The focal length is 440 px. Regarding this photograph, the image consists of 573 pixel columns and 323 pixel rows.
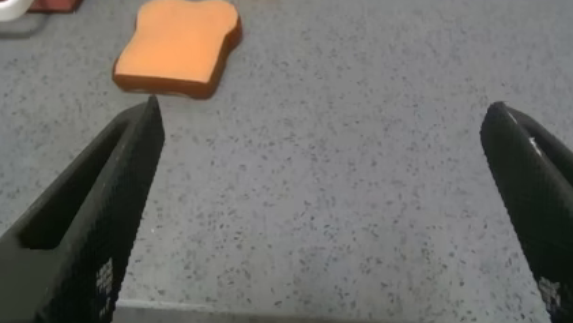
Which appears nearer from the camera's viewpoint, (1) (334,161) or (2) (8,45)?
(1) (334,161)

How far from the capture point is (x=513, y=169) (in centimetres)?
10.9

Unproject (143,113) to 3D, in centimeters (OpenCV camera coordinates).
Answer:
(-3.6, -1.2, 11.2)

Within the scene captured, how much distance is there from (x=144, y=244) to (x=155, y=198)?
3.4 cm

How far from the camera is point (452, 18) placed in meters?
0.448

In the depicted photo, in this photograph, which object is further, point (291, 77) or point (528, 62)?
point (528, 62)

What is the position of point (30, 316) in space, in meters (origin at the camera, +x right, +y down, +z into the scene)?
(-0.037, 0.022, 0.065)

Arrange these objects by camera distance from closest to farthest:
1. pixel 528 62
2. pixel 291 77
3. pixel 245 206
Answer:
pixel 245 206
pixel 291 77
pixel 528 62

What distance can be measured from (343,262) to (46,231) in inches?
8.37

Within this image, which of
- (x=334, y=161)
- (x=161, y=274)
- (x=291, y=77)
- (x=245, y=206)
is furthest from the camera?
(x=291, y=77)

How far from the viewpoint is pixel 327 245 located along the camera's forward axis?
28.1 centimetres

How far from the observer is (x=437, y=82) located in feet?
1.254

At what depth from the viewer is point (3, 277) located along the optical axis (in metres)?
0.071

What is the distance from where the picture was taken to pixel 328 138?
337 millimetres

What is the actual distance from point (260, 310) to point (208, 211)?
2.90 inches

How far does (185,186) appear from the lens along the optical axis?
1.004 ft

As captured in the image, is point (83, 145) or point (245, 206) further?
point (83, 145)

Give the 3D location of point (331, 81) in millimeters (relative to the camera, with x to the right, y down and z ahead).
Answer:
(39, -69, 379)

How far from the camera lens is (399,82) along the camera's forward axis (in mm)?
381

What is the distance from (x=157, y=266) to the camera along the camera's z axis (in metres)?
0.269

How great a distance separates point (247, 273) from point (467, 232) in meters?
0.144

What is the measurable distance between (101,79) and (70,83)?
0.026 metres

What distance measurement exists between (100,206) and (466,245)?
0.829 ft
